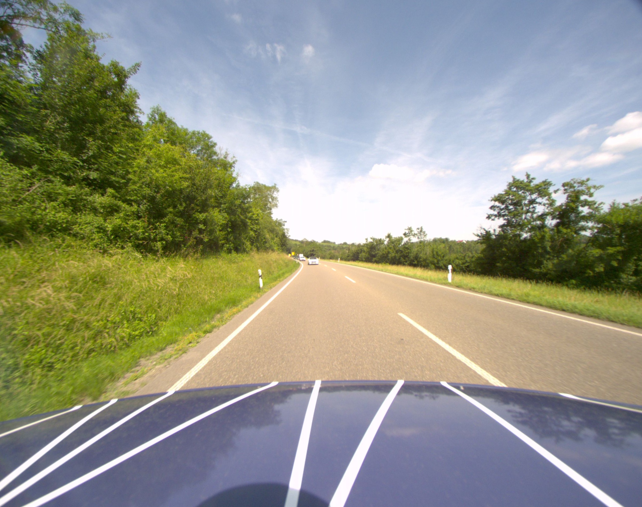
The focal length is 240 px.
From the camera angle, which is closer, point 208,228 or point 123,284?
point 123,284

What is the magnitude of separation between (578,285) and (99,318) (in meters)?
31.5

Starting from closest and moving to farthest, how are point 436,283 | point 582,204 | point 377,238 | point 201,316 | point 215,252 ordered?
point 201,316 → point 436,283 → point 215,252 → point 582,204 → point 377,238

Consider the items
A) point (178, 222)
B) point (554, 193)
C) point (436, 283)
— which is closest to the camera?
point (178, 222)

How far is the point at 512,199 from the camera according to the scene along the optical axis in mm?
27960

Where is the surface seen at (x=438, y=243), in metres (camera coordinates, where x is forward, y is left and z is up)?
(44.10, -20.95, 1.69)

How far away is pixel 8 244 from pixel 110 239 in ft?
9.54

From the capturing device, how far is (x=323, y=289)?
1207 centimetres

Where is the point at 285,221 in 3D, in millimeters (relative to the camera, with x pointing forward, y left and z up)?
(65173, 9539, 8461)

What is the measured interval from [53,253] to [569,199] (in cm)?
3477

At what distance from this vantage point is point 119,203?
29.8 feet

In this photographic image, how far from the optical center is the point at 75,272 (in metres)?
5.71

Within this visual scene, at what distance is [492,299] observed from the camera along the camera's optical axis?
8.74 meters

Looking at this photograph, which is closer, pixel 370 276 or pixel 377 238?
pixel 370 276

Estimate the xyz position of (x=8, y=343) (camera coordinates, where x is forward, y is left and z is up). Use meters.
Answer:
(3.71, 4.84, -1.39)

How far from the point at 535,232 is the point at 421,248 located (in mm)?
25475

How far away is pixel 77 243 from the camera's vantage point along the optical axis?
7.23 meters

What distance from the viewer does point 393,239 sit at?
6292cm

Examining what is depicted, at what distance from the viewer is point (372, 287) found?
12638mm

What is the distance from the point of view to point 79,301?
17.6 feet

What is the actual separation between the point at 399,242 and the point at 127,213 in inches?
2098

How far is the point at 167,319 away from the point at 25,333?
315 cm

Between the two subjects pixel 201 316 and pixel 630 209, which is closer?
pixel 201 316
